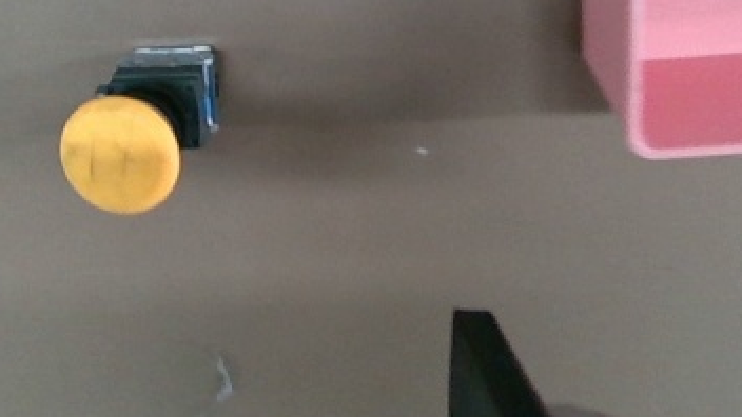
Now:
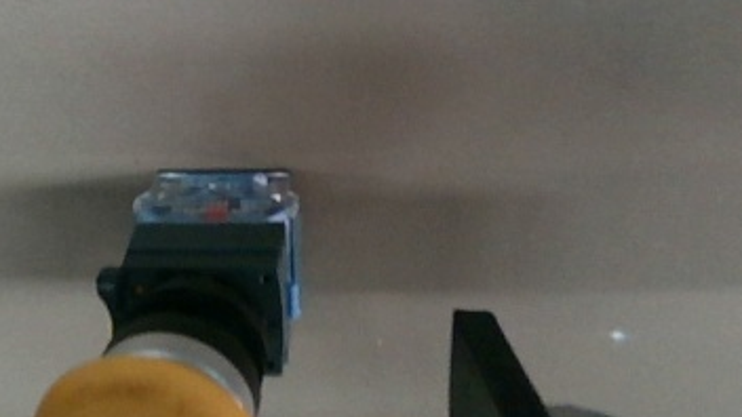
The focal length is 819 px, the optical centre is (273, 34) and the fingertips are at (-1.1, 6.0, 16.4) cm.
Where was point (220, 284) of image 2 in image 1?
[163, 87]
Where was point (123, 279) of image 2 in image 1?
[109, 88]
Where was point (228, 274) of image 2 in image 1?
[167, 83]
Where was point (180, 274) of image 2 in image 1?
[140, 81]
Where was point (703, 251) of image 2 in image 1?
[466, 92]
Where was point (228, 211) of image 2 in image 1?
[172, 61]
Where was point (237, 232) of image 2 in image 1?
[175, 68]
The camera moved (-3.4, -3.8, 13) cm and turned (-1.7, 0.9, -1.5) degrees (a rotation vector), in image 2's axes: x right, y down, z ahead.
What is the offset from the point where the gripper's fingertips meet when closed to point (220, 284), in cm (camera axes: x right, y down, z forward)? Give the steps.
Match in image 1: (163, 87)
Lens distortion: small
Corrected for the turn = (163, 87) rotated by (1.7, -0.9, 1.5) degrees = (149, 60)
Disparity in y = 60 - 284 = -224 px
Pixels from centre = 60 - 34 = 26 px
Depth = (focal length * move down - pixels from centre * move ahead) / disparity = (819 * (-3.8) - 26 * 13) / (-224) = (-3112.2 - 338) / (-224) = -3450.2 / (-224) = 15.4 cm
Right of the camera = (x - centre x) * depth / focal length = (220 - 273) * 15.4 / 819 = -1.0 cm
Down from the camera = (y - centre y) * depth / focal length = (284 - 34) * 15.4 / 819 = 4.7 cm
Offset = (right, down, depth) - fingertips = (-1.0, 4.7, 15.4) - (-1.1, 6.0, 16.4) = (0.1, -1.3, -1.0) cm
Is that point where the fingertips would close? maybe
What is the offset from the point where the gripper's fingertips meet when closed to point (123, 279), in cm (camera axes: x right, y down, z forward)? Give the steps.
Match in image 1: (109, 88)
Lens distortion: small
Corrected for the turn = (109, 88) rotated by (1.7, -0.9, 1.5) degrees = (95, 59)
Disparity in y = 59 - 279 = -220 px
Pixels from centre = 59 - 34 = 25 px
Depth = (focal length * move down - pixels from centre * move ahead) / disparity = (819 * (-3.8) - 25 * 13) / (-220) = (-3112.2 - 325) / (-220) = -3437.2 / (-220) = 15.6 cm
Right of the camera = (x - centre x) * depth / focal length = (123 - 273) * 15.6 / 819 = -2.9 cm
Down from the camera = (y - centre y) * depth / focal length = (279 - 34) * 15.6 / 819 = 4.7 cm
Offset = (right, down, depth) - fingertips = (-2.9, 4.7, 15.6) - (-1.1, 6.0, 16.4) = (-1.8, -1.3, -0.8) cm
Is that point where the fingertips would close? maybe
